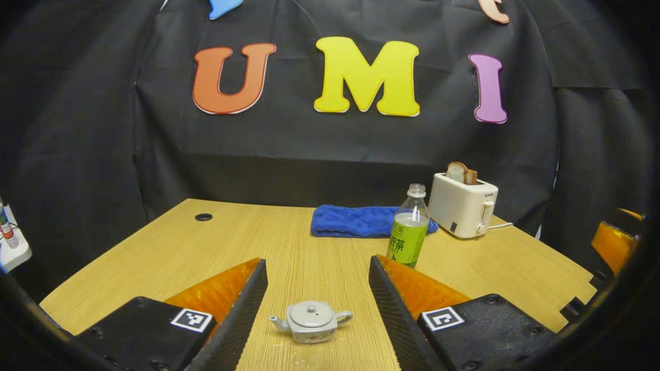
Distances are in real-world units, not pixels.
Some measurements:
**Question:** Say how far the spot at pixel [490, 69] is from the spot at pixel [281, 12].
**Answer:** I'd say 805 millimetres.

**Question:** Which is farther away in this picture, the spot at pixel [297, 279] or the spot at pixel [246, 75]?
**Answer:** The spot at pixel [246, 75] is more distant.

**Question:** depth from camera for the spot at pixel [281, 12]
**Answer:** Looks like 585 millimetres.

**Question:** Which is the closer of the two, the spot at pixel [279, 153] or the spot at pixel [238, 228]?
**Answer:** That would be the spot at pixel [238, 228].

